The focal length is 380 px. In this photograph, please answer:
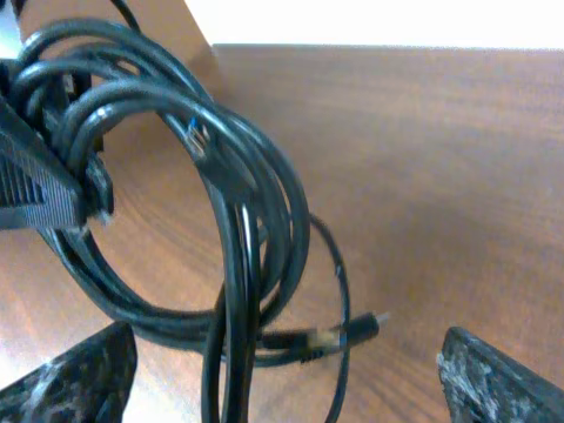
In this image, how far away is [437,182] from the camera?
35.3 cm

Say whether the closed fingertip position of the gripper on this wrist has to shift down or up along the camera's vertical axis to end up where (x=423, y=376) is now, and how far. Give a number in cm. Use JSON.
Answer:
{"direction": "down", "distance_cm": 7.5}

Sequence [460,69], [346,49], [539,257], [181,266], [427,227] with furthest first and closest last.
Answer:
1. [346,49]
2. [460,69]
3. [181,266]
4. [427,227]
5. [539,257]

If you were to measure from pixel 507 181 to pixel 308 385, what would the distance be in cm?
23.6

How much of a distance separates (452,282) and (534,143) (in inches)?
6.32

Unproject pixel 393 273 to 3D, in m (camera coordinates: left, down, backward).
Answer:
(-0.091, 0.050, -0.309)

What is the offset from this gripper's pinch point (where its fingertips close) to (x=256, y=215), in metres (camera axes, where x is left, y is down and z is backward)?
(0.009, -0.033, -0.019)

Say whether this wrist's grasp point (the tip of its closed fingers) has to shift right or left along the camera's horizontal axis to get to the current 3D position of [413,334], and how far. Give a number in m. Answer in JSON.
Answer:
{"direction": "right", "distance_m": 0.092}

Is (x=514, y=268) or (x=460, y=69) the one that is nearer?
(x=514, y=268)

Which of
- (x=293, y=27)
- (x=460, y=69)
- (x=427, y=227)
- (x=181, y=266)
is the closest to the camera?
(x=427, y=227)

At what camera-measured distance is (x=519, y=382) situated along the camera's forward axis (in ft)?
0.21

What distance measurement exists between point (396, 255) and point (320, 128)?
0.23 metres

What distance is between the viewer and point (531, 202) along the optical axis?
0.983 feet

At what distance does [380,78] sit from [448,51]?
0.09 metres

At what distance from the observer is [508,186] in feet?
1.05

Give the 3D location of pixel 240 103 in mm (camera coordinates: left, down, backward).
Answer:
(69, -178, -632)

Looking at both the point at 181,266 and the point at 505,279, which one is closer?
the point at 505,279

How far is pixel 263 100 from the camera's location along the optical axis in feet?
2.00

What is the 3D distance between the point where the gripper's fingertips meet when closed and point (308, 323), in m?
0.22

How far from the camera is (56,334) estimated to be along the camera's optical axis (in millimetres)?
429

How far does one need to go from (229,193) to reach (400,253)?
241 mm

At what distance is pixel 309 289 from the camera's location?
1.089ft

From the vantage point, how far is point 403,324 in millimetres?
278

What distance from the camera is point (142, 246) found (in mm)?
475

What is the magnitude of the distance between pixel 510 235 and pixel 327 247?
15.0cm

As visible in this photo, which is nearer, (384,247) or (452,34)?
(384,247)

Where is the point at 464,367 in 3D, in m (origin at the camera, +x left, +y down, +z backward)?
(-0.039, 0.033, -0.080)
